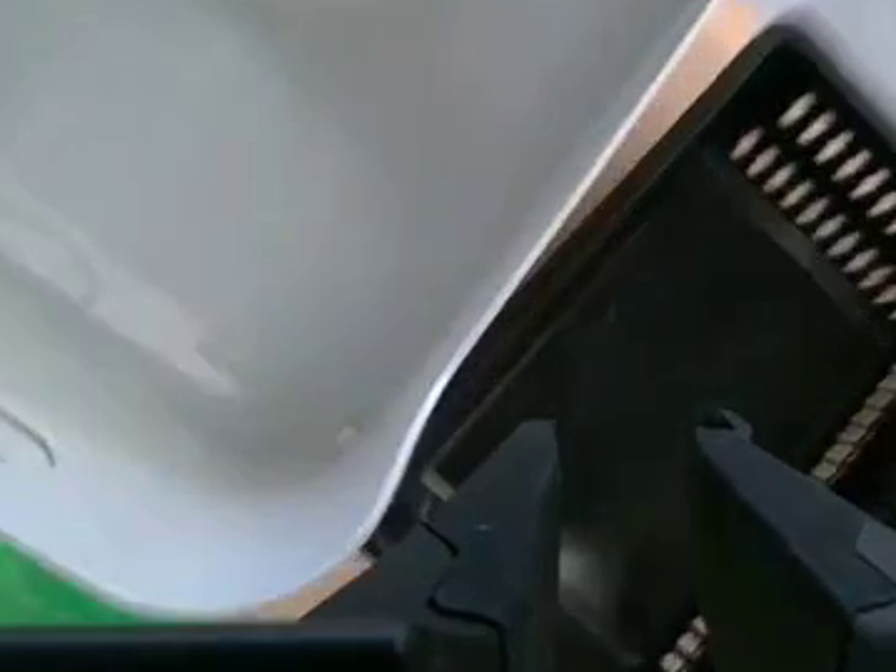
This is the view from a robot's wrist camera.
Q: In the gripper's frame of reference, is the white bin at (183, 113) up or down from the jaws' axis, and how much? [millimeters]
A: 34 millimeters up.
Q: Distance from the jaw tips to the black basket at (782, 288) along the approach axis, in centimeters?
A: 13.1 centimeters.
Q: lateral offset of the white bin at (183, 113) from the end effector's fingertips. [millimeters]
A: 93 millimeters to the left.
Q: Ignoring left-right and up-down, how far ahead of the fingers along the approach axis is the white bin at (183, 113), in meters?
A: 0.091 meters.
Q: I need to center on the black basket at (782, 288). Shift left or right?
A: Right.
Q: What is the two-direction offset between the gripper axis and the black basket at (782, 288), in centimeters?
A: 5.8 centimeters to the right, 2.1 centimeters down.
